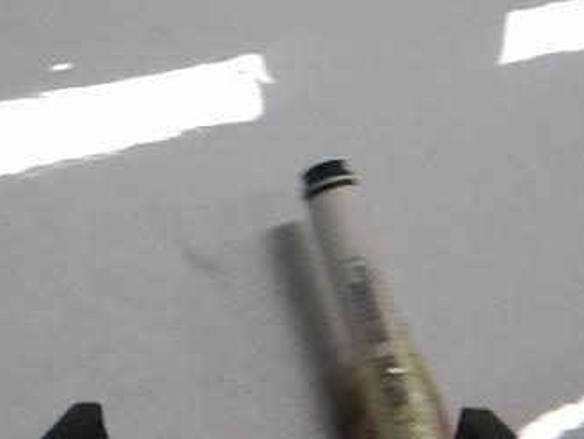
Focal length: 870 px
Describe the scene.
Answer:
A marker-like object with a pale barrel and a black end stands out against a glossy grey-white surface, with its lower part cut off by the bottom edge. Bright reflections streak across the surface, and dark gripper tips show at the bottom corners.
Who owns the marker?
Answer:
Can't tell from the photo.
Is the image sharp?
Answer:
No, it's rather blurry.
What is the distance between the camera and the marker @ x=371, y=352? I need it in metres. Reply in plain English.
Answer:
From the viewpoint of this photo, the marker @ x=371, y=352 is 0.229 metres away.
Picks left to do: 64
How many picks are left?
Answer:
There are 64 picks left to do.
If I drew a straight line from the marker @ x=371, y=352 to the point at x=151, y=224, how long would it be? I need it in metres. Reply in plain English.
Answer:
Measured point to point, the marker @ x=371, y=352 and the point at x=151, y=224 are 0.074 metres apart.
